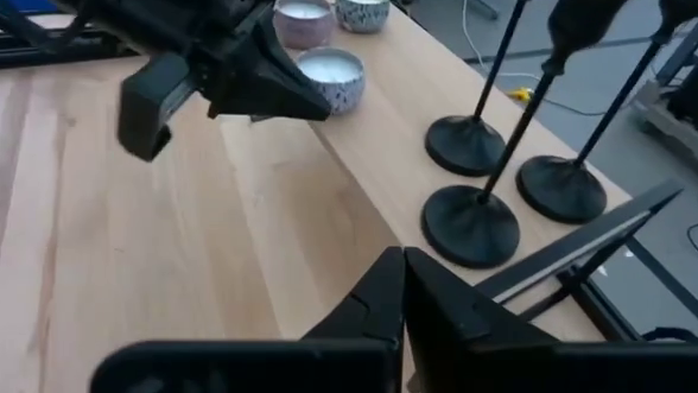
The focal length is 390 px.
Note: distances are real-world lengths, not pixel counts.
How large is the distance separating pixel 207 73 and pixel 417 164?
165 mm

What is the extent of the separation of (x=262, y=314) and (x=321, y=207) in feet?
0.466

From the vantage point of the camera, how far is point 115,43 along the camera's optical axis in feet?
2.008

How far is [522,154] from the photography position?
1.058ft

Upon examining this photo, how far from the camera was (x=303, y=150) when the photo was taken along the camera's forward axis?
1.701 feet

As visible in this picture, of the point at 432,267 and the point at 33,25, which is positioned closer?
the point at 432,267

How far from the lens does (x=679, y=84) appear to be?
6.858 ft

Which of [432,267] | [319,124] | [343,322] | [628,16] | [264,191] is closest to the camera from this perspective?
[343,322]

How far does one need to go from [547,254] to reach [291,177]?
33.2 cm

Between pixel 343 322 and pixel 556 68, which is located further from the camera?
pixel 556 68

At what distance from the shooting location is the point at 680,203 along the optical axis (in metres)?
1.684

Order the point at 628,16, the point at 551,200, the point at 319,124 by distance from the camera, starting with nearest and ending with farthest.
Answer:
1. the point at 551,200
2. the point at 319,124
3. the point at 628,16

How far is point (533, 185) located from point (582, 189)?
3.4cm

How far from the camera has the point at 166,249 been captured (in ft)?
1.329

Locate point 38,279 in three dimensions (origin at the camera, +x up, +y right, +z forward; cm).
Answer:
(-7.9, -29.7, 37.4)

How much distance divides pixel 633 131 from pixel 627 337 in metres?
2.161

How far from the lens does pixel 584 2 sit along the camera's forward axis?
147 millimetres

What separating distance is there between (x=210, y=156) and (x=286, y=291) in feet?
0.719

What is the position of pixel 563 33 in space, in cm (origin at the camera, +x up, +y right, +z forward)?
(6.9, 9.1, 15.8)

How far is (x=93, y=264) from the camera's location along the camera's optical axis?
1.274ft

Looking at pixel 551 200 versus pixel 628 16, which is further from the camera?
pixel 628 16

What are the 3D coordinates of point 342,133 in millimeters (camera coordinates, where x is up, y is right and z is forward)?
(53, -5, 323)

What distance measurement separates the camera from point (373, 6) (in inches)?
16.20
